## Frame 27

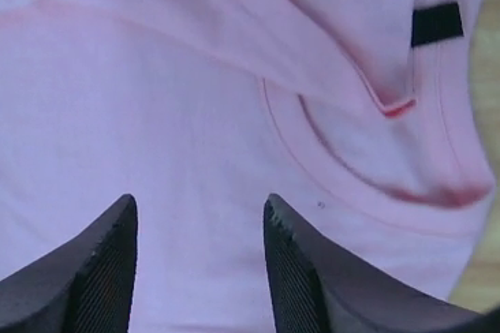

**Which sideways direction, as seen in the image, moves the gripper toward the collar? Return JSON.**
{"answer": "right"}

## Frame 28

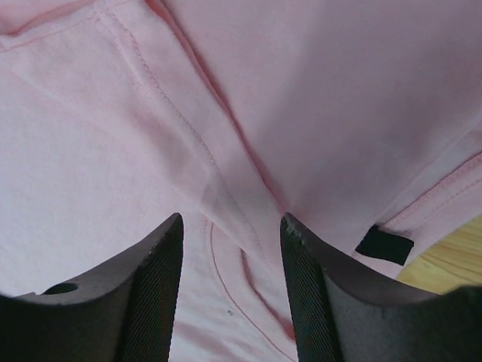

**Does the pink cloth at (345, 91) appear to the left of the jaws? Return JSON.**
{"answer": false}

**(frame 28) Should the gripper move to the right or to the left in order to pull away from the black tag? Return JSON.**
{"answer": "left"}

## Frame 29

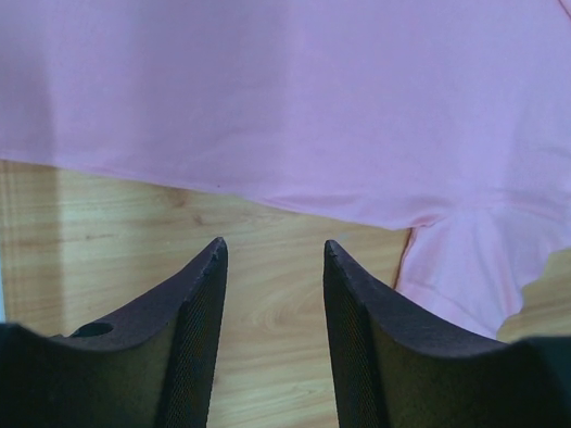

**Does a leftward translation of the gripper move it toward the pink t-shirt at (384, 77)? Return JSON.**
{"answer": false}

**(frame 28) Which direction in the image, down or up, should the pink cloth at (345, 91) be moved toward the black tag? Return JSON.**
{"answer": "down"}

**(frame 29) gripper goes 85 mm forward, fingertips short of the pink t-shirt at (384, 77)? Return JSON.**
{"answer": true}

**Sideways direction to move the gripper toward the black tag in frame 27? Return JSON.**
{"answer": "right"}

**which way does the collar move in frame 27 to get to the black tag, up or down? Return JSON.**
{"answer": "up"}

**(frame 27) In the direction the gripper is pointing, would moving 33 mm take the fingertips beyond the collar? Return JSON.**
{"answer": false}

